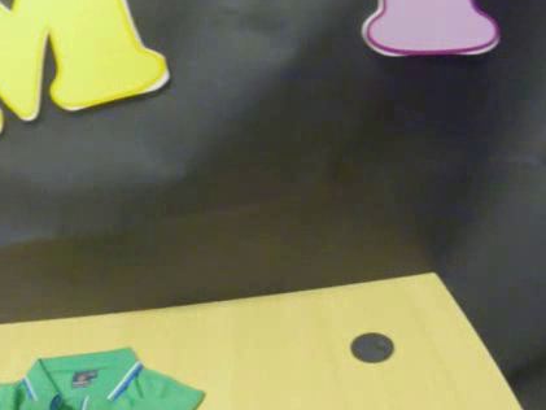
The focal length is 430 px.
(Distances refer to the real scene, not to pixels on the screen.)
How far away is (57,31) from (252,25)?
0.726 feet

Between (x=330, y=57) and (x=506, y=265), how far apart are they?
15.80 inches

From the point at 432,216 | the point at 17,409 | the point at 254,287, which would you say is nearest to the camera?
the point at 17,409

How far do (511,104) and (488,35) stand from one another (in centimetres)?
10.6

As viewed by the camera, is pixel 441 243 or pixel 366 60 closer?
pixel 366 60

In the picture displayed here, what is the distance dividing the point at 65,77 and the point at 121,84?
72mm

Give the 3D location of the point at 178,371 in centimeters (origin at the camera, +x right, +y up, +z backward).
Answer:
(-11.5, -23.1, -46.6)

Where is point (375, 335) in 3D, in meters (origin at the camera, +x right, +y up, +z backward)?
(0.134, -0.181, -0.495)

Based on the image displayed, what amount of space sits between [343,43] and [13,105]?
39.4 centimetres

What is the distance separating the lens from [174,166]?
0.477 m

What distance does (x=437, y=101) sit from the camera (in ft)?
1.469

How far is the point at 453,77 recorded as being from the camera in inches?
16.94

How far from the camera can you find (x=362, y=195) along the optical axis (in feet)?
1.703

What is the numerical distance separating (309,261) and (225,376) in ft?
0.707

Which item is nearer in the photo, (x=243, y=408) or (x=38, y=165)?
(x=243, y=408)

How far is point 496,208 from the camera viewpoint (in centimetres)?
51.8

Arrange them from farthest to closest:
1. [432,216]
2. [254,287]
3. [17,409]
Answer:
[254,287] > [432,216] > [17,409]

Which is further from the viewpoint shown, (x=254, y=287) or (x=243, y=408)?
(x=254, y=287)

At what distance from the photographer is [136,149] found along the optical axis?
46.8 cm

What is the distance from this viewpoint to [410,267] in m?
0.605

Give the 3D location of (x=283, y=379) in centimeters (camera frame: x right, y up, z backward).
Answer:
(1.6, -22.3, -43.8)

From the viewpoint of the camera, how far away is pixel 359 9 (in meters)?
0.389

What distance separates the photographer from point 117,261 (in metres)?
0.544
